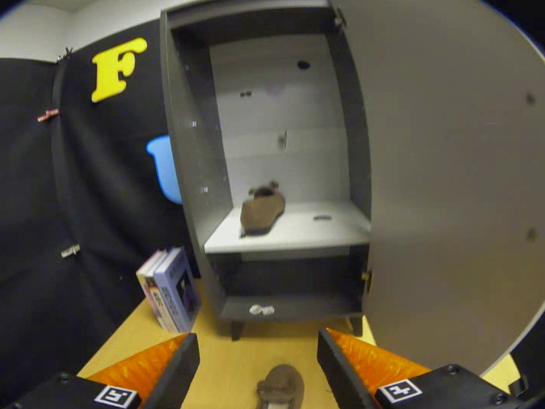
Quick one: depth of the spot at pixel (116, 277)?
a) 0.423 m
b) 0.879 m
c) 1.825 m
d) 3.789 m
b

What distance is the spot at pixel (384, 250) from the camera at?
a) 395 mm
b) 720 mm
a

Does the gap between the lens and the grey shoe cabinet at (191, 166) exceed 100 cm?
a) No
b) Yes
a

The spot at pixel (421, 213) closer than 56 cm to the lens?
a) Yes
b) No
a

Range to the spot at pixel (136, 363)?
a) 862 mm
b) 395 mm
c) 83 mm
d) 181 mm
c

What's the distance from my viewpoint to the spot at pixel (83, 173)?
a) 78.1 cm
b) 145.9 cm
a

